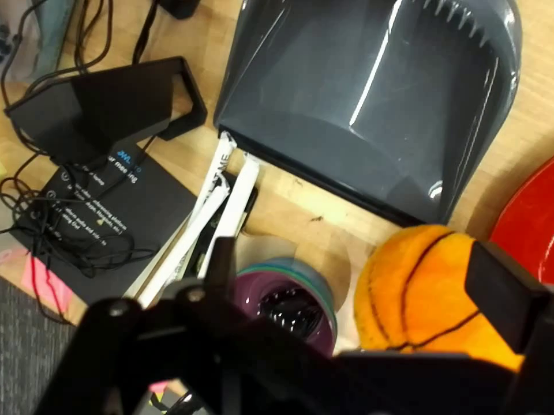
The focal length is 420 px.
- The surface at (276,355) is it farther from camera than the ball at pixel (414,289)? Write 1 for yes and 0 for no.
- 0
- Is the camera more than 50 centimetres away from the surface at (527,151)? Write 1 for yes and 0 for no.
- 0
